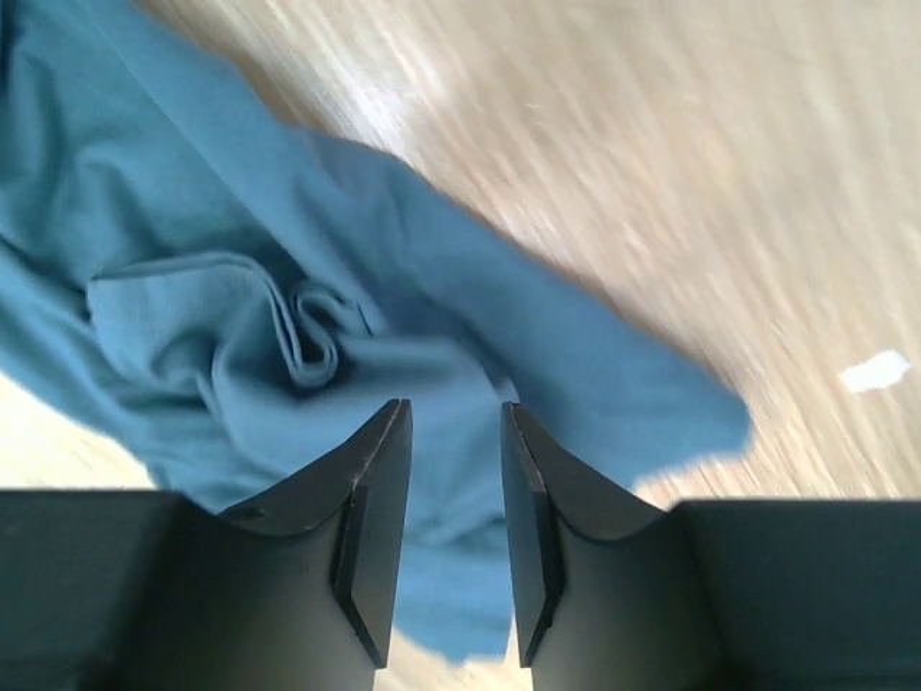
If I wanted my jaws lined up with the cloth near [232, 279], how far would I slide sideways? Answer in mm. 88 millimetres left
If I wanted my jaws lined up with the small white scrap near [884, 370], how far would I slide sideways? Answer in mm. 214 millimetres right
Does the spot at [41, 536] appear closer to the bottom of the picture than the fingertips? yes
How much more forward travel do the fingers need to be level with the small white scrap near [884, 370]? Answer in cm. approx. 8.9 centimetres
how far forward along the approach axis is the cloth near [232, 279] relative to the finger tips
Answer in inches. approx. 3.1 inches
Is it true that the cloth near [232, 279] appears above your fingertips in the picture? yes
